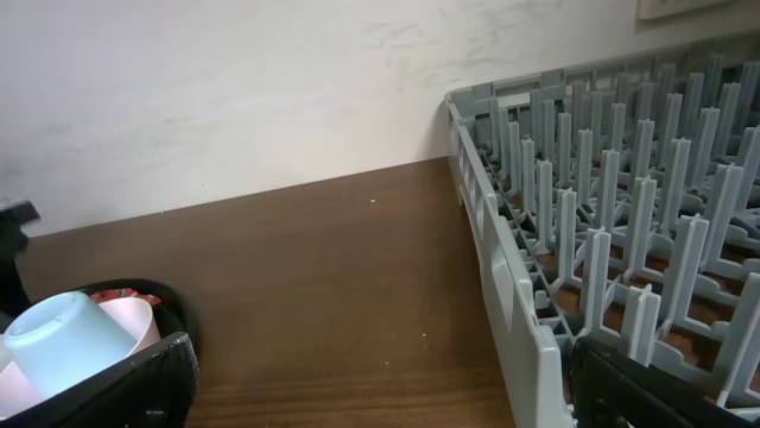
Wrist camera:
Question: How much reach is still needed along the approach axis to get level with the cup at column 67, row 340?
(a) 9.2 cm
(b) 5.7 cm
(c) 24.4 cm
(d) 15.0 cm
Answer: (d)

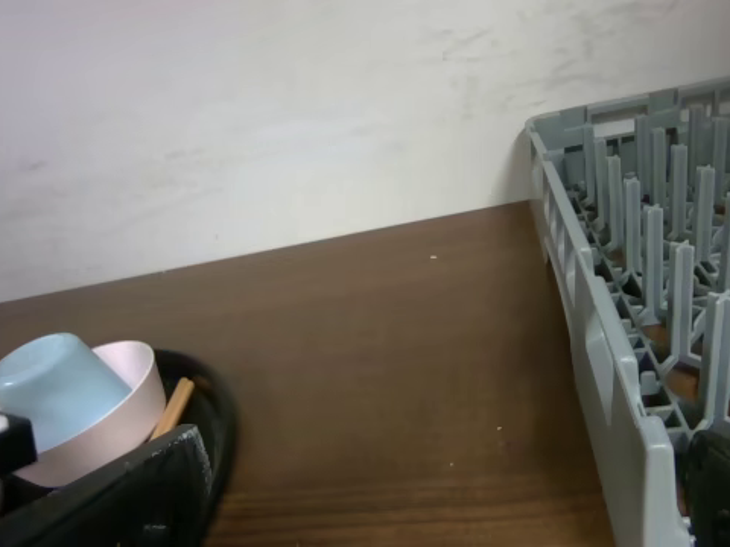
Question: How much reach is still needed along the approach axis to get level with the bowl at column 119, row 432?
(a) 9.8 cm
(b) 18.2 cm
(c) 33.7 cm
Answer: (b)

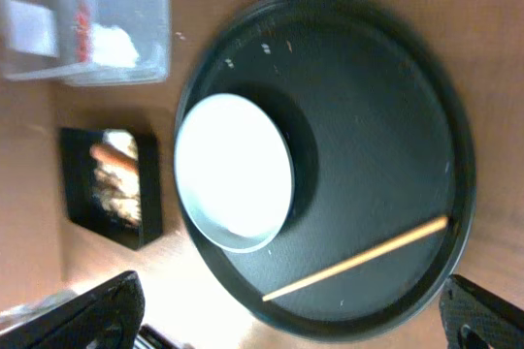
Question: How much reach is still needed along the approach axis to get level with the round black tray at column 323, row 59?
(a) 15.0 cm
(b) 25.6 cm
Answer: (b)

